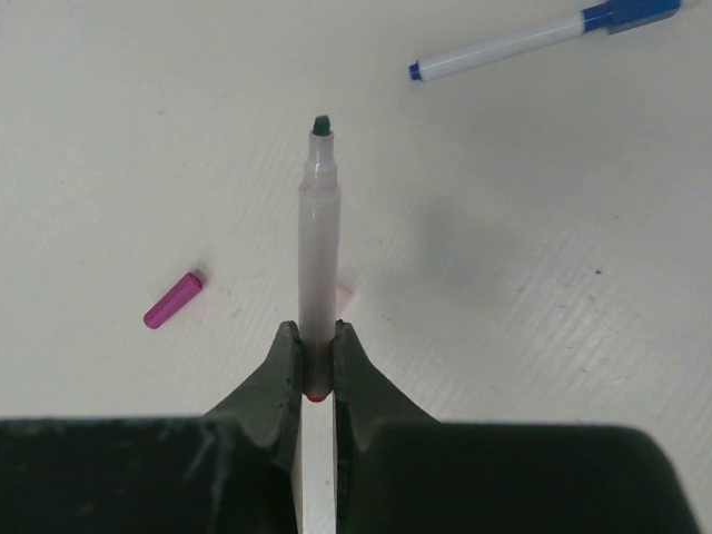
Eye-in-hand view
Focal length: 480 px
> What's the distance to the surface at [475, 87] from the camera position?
22.4cm
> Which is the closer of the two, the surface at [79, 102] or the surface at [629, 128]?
the surface at [629, 128]
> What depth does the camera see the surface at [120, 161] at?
27.5cm
